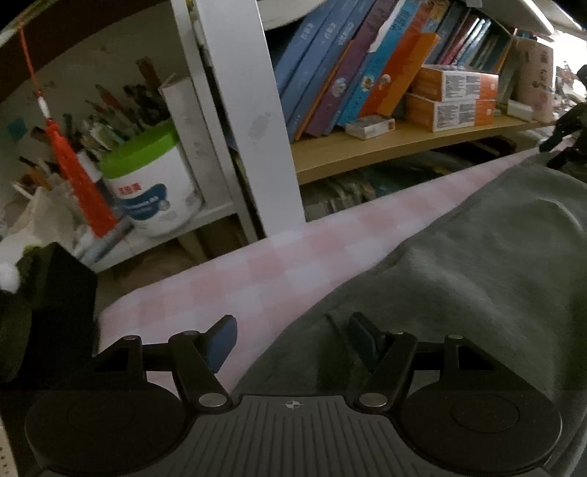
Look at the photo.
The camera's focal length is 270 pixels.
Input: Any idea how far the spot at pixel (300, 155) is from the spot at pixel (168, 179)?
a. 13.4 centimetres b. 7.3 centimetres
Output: a
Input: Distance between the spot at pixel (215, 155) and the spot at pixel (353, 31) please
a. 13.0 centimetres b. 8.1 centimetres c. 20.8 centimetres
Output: c
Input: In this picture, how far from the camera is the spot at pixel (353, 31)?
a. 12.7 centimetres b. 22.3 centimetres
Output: b
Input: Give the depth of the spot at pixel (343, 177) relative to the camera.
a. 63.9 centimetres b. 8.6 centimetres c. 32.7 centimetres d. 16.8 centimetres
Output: c
